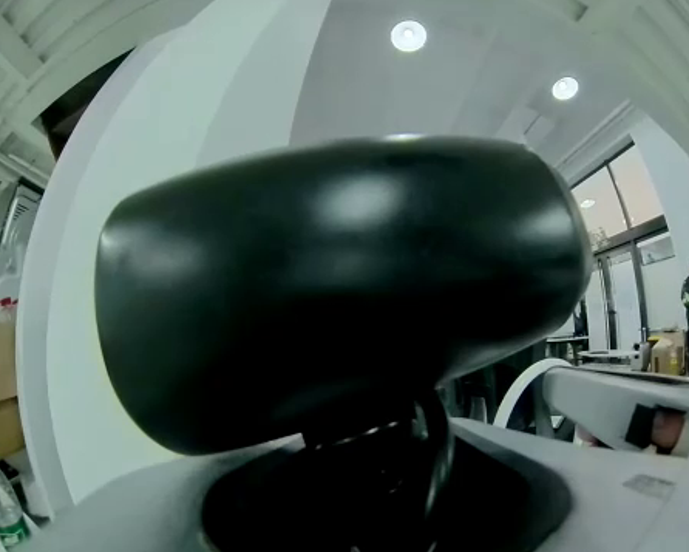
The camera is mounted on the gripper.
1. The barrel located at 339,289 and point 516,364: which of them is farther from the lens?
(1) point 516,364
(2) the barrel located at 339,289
(1)
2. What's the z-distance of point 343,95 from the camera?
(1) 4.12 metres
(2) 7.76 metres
(1)
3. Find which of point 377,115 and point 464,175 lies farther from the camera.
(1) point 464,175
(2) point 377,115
(2)
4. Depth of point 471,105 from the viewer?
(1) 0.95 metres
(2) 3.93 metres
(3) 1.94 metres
(2)
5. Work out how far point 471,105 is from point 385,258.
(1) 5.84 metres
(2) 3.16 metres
(1)
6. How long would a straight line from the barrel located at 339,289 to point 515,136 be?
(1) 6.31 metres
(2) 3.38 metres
(1)
